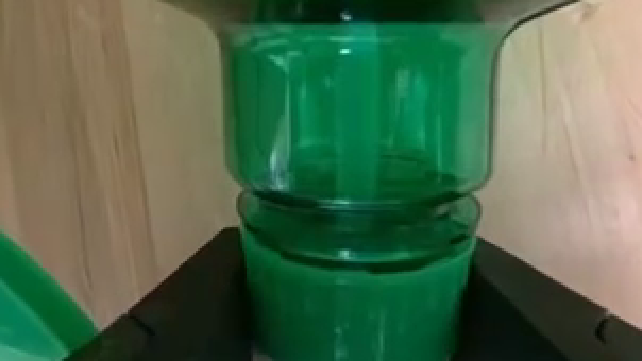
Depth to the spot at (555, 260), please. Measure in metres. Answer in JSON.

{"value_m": 0.114}

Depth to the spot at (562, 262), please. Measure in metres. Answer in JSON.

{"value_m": 0.114}

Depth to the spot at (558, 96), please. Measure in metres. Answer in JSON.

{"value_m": 0.114}

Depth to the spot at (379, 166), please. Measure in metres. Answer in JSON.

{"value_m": 0.076}

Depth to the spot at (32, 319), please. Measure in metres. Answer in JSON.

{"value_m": 0.101}

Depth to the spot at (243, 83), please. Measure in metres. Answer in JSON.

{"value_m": 0.078}

